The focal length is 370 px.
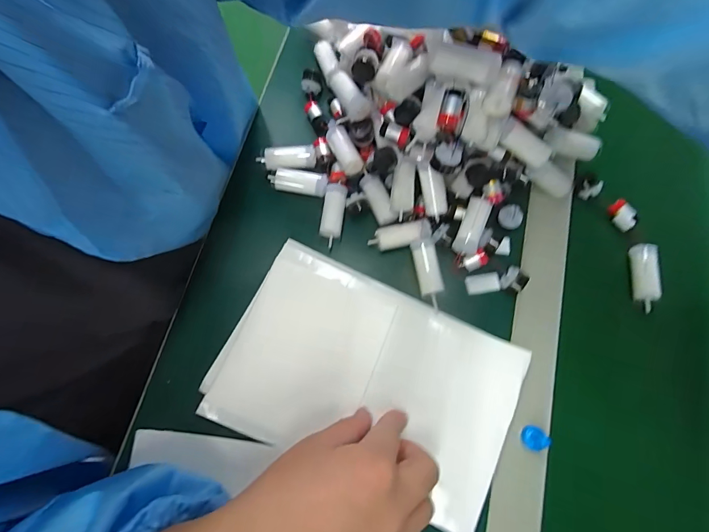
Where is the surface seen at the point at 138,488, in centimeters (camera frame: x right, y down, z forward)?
(-13.3, 13.8, 23.0)

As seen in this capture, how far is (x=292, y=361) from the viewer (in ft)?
1.061

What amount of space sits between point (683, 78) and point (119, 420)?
0.419 metres

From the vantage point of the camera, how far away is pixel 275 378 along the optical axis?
31.7 cm

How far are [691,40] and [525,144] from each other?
6.33 inches

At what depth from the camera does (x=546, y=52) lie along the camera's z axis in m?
0.211

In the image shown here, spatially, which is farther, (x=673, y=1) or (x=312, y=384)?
(x=312, y=384)

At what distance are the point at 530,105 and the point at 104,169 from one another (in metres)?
0.286

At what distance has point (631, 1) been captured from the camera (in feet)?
0.539

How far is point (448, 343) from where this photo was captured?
32.3 cm

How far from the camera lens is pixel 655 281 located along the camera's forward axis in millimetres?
335

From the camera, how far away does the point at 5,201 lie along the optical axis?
0.151 meters

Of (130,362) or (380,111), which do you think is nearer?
(130,362)

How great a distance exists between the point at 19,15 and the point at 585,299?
67.0 cm

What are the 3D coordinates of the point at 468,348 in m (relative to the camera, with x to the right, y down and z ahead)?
(0.098, 0.071, 0.320)

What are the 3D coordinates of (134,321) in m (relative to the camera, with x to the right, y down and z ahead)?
(-0.159, 0.041, 0.269)

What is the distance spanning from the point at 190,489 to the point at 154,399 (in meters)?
0.094

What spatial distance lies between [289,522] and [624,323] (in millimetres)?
570

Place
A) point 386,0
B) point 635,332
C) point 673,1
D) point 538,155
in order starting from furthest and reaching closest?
point 635,332
point 538,155
point 386,0
point 673,1

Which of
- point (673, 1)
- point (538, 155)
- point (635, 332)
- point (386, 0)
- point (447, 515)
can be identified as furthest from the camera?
point (635, 332)

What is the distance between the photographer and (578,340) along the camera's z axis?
0.580 m

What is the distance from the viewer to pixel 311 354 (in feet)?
1.068

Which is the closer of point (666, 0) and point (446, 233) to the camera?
point (666, 0)
